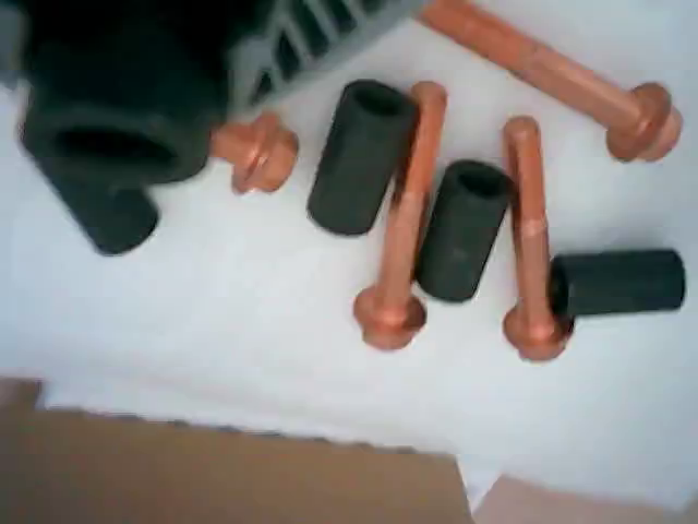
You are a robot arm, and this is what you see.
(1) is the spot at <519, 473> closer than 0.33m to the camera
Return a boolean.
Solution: true
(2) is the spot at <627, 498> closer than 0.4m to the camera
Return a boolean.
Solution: true
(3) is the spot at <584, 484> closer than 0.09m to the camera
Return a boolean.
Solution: false
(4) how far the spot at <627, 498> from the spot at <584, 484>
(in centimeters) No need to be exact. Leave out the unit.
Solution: 2
